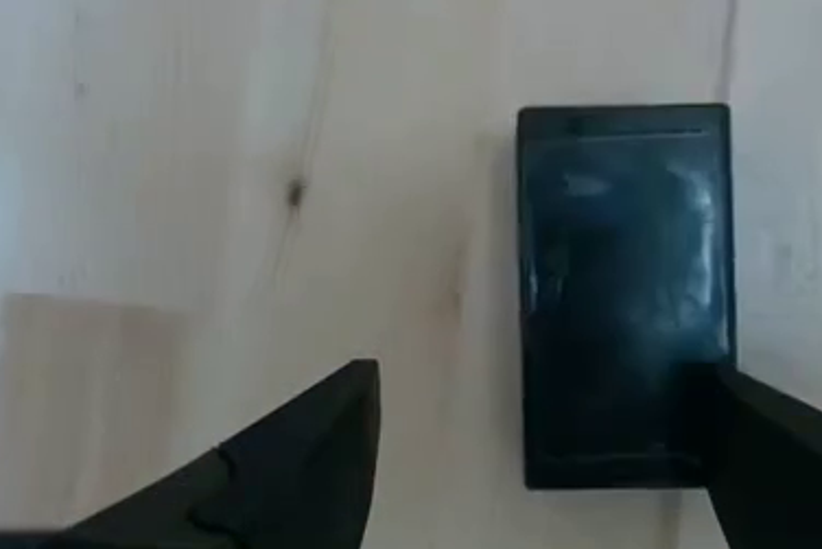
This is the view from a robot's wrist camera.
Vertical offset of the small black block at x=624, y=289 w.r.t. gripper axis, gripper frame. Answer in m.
0.017 up
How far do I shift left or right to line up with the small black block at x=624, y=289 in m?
0.011 to the right
